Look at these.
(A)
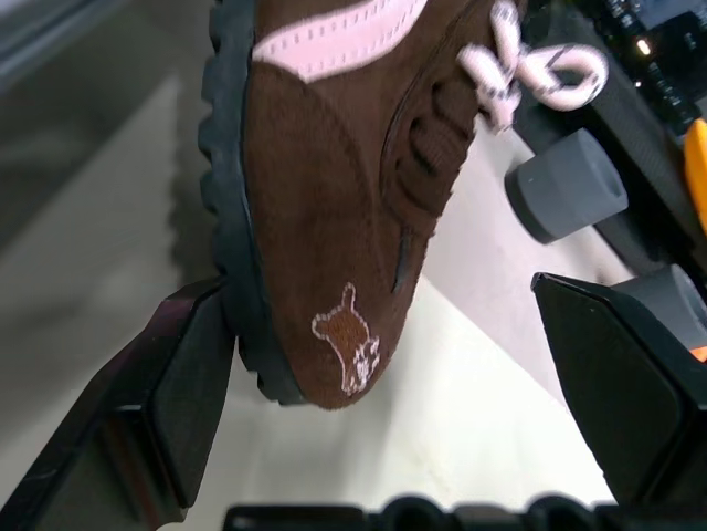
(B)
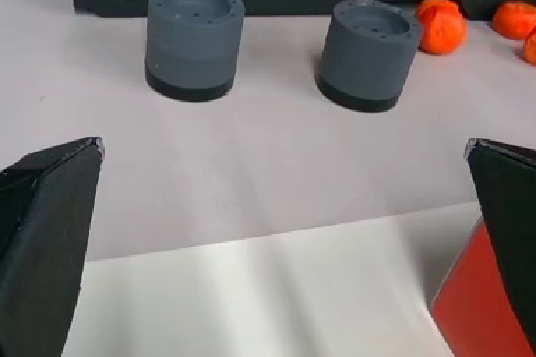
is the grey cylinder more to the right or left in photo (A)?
right
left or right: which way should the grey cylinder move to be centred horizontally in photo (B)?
left
